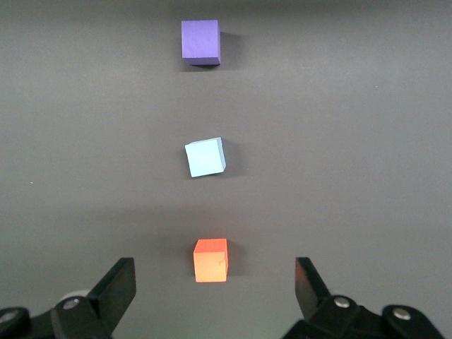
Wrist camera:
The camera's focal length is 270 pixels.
What width must the gripper clear to close on the orange block seen at (x=210, y=251) in cm?
6.5 cm.
Which one is closer to the lens, the orange block seen at (x=210, y=251) or the purple block seen at (x=200, y=33), in this image?
The purple block.
Determine whether the purple block seen at (x=200, y=33) is narrower than 10 cm.
Yes.
